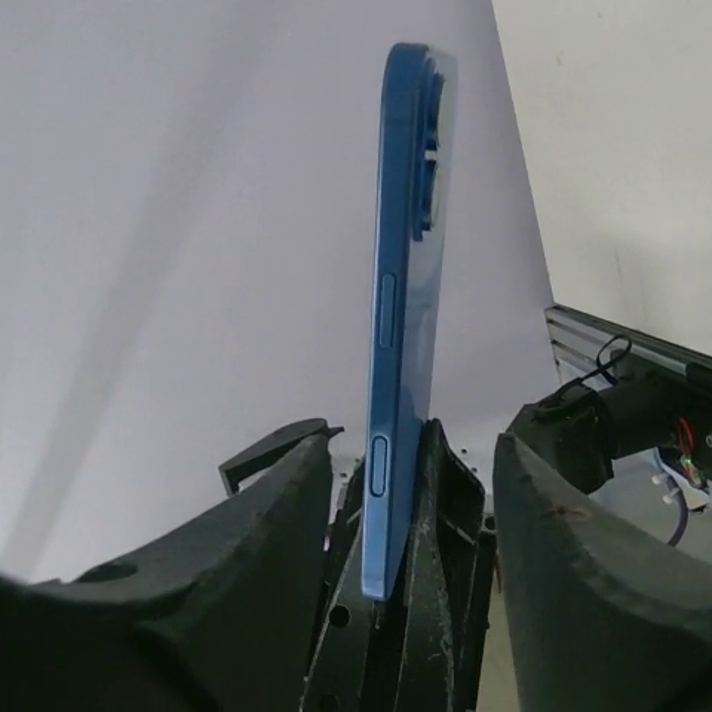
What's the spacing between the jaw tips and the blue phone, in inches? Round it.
3 inches.
